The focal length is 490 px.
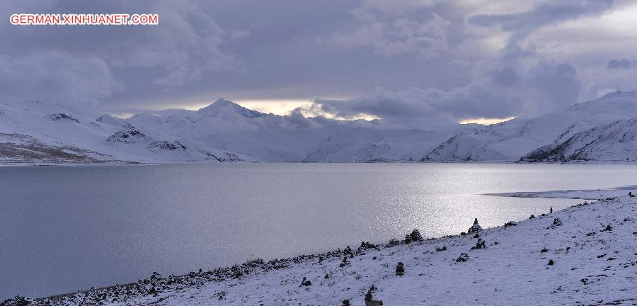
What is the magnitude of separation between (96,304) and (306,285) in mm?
13668

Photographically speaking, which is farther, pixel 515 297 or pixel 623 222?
pixel 623 222

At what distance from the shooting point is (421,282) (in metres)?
25.4

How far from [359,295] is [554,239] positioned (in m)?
14.5

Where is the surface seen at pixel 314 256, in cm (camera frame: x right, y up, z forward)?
(-35, -935, 4441)

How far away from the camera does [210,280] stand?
3659cm

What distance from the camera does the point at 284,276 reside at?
3350 centimetres

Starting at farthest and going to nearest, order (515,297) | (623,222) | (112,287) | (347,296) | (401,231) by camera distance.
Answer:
(401,231) > (112,287) > (623,222) > (347,296) > (515,297)

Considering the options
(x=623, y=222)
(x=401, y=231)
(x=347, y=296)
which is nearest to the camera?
(x=347, y=296)

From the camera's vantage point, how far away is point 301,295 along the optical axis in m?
27.2

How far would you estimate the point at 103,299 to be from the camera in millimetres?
32781

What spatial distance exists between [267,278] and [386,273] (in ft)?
29.7

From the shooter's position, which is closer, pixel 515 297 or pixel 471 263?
pixel 515 297

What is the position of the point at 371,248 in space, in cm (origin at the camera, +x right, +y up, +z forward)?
(485, -876, 4528)

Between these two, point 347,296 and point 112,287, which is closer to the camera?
point 347,296

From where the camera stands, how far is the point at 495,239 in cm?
3406

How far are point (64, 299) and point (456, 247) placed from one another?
2692 centimetres

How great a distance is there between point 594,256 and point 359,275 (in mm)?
12712

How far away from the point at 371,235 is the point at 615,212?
31.8 meters

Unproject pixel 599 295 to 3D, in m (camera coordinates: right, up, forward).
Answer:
(11.29, -5.74, 19.80)

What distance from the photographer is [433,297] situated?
74.4ft

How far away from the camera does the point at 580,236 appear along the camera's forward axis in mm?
30438

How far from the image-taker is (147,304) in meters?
29.3
